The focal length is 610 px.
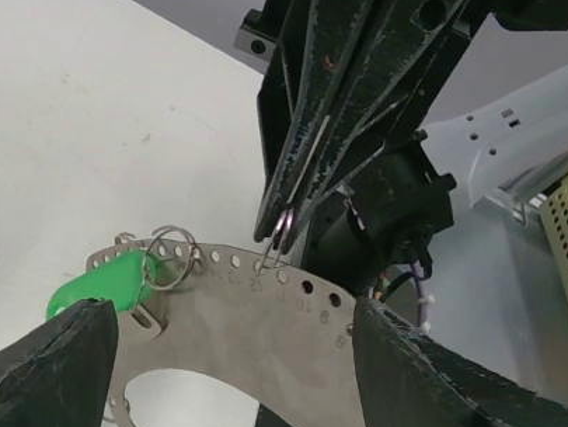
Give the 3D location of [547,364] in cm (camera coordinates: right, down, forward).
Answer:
(27.9, 16.1, 66.3)

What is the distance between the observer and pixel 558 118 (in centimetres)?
47.0

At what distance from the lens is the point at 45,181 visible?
18.79 inches

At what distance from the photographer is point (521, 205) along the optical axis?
33.35 inches

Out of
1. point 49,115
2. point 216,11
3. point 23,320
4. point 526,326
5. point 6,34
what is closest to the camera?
point 23,320

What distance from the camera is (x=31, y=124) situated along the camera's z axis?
0.507m

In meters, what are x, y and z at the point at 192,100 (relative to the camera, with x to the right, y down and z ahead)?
(-0.097, -0.118, 0.639)

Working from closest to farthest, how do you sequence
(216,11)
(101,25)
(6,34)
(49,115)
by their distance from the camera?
(49,115) < (6,34) < (101,25) < (216,11)

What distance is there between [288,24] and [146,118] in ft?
1.287

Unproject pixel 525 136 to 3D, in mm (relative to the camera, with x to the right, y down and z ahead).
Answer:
(180, -57, 474)

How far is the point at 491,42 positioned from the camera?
731 mm

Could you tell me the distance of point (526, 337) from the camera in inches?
26.55

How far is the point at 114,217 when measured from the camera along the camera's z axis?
49.1 centimetres

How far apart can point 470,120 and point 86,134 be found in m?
0.324

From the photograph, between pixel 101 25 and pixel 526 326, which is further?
pixel 526 326

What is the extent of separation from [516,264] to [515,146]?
326mm

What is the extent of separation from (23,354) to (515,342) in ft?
2.102

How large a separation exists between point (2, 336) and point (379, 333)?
1.095 feet

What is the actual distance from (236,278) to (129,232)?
0.305 meters

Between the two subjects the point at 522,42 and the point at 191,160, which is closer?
the point at 191,160

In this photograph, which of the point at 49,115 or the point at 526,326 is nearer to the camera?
the point at 49,115

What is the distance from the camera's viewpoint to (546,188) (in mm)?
871

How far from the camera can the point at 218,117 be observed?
0.642 meters
